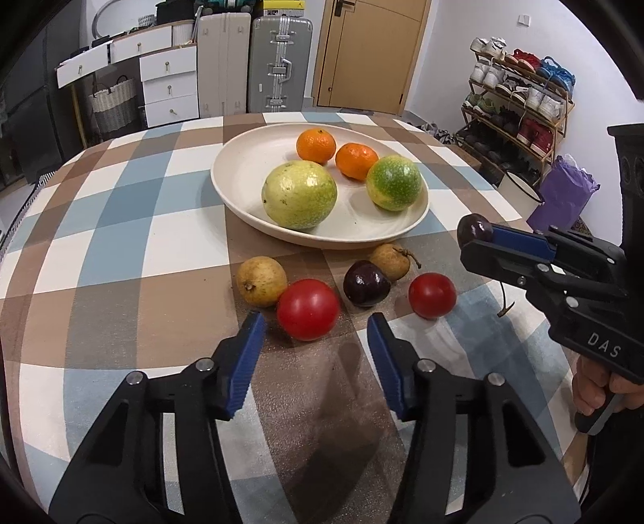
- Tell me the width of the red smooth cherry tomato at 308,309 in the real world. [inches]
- The red smooth cherry tomato at 308,309: about 1.2 inches.
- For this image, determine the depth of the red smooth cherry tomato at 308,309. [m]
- The red smooth cherry tomato at 308,309 sits about 0.115 metres away.
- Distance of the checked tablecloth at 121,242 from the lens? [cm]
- Somewhere near 15.4 centimetres.
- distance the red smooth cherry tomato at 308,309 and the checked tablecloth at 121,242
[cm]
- Roughly 16.1 centimetres in a straight line.
